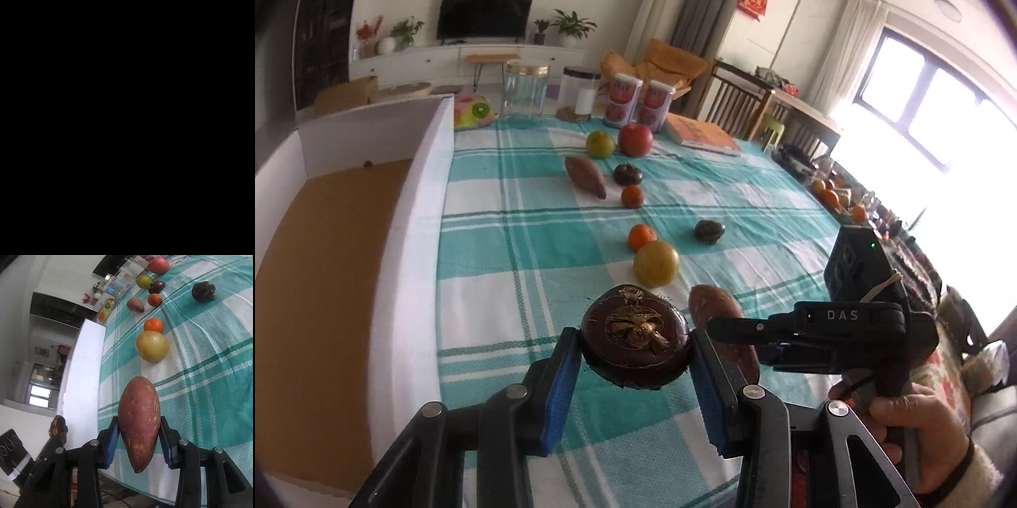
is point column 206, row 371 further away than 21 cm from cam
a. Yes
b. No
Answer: b
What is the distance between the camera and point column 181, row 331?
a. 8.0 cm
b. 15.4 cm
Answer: b
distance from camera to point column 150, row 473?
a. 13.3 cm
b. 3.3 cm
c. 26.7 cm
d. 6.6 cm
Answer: a
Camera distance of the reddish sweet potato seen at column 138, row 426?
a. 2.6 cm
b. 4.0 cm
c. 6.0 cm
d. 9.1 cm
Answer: d
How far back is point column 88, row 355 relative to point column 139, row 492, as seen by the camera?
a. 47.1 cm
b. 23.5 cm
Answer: b
